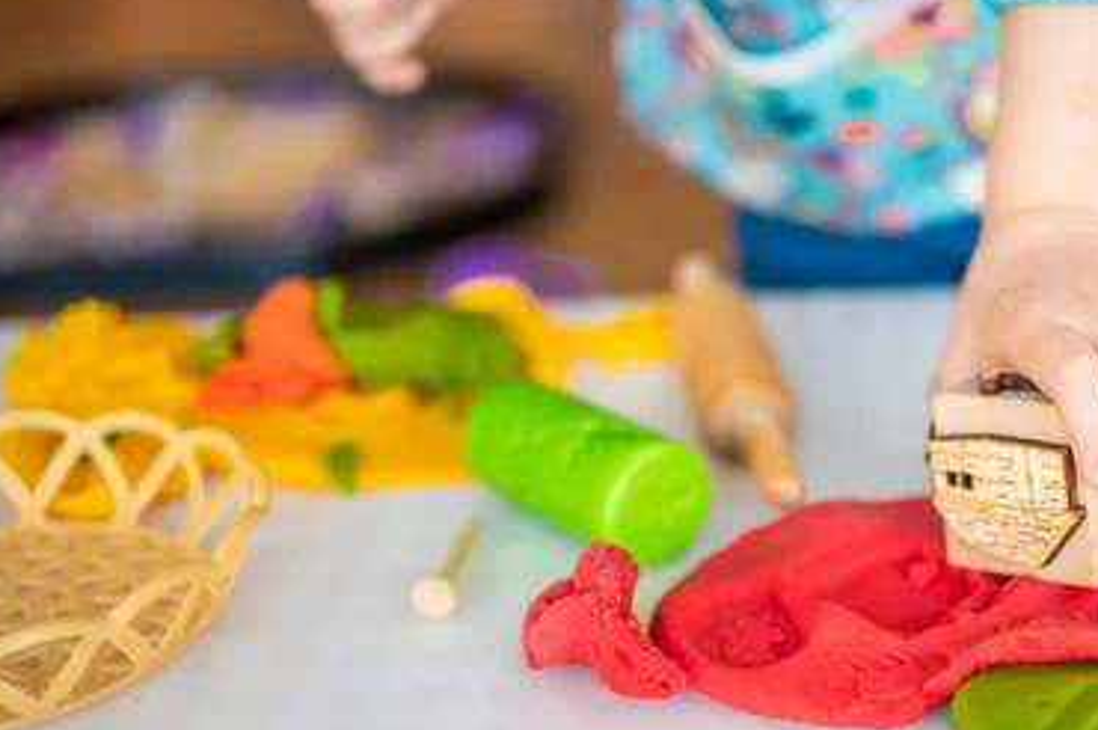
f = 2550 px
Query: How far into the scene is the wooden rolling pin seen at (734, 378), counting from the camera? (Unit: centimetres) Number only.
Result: 76.3
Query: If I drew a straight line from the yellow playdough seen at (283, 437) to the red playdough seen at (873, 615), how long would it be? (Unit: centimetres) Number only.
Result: 20.6
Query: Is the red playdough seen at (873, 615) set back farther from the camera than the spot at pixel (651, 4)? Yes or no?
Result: No
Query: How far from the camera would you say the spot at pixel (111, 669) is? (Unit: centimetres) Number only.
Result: 66.0
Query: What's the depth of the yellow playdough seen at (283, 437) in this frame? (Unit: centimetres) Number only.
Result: 76.2
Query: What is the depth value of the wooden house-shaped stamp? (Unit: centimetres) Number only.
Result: 64.1
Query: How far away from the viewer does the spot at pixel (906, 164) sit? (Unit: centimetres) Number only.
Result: 84.5
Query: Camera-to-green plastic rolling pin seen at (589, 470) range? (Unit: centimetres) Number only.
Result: 69.6
